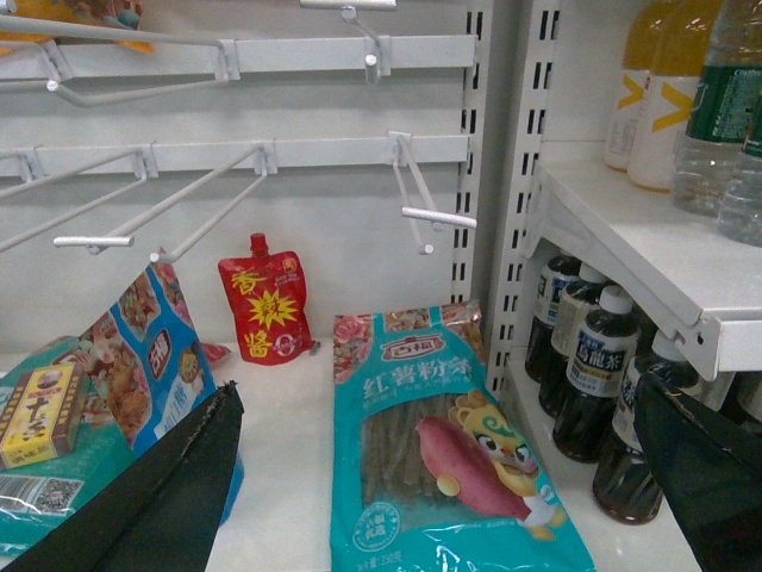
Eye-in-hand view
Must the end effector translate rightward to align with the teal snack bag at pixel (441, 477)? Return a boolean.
True
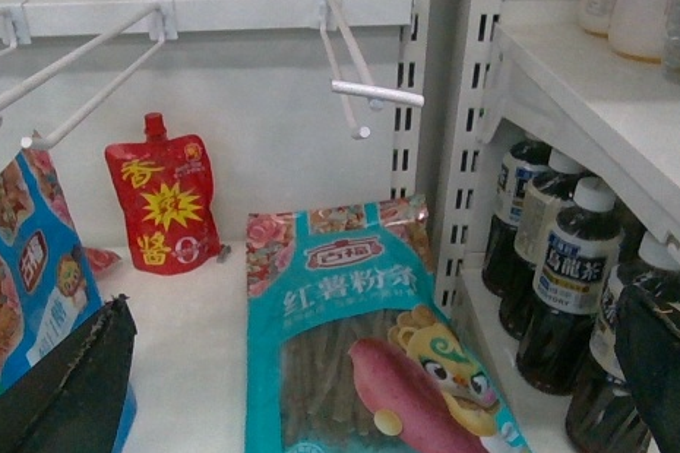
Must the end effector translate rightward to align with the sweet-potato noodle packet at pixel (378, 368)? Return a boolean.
True
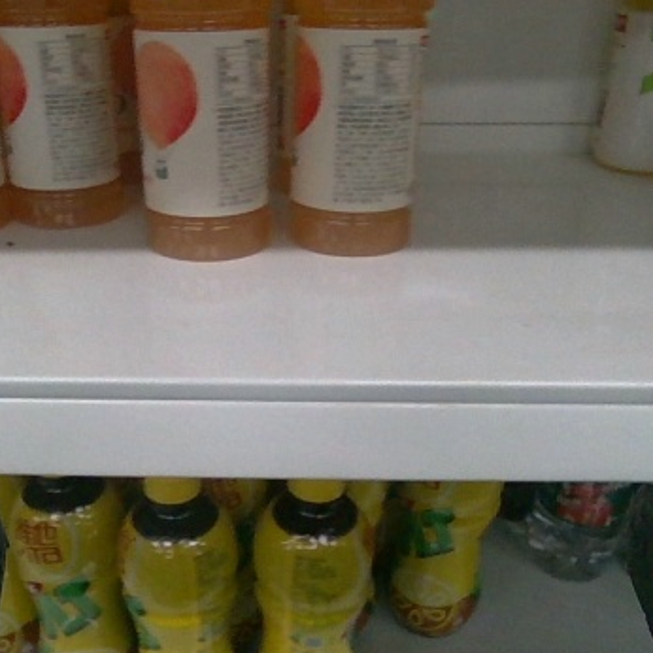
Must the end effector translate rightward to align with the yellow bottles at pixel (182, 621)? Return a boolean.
False
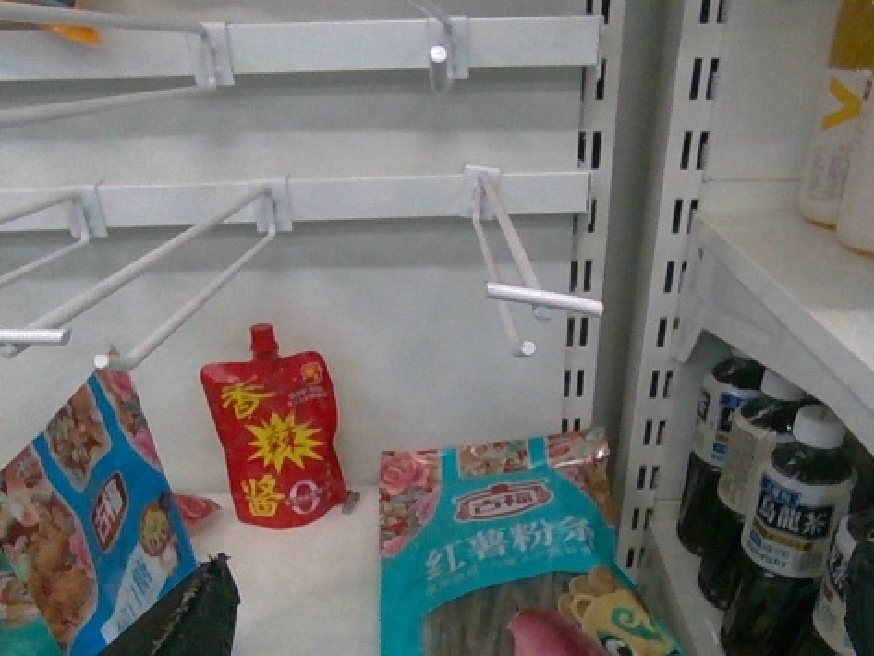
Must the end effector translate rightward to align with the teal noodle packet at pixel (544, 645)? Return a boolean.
True
